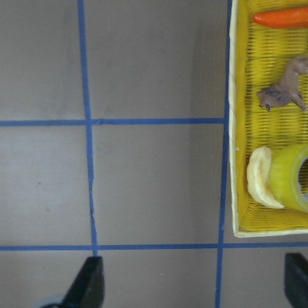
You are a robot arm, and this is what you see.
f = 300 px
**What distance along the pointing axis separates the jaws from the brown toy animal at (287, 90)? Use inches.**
12.4 inches

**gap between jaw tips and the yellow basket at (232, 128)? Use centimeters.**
30.8 centimeters

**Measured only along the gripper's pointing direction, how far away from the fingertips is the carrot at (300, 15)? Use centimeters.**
31.0 centimeters

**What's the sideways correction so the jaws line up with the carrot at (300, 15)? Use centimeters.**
18.0 centimeters to the right

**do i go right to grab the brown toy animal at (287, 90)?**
yes

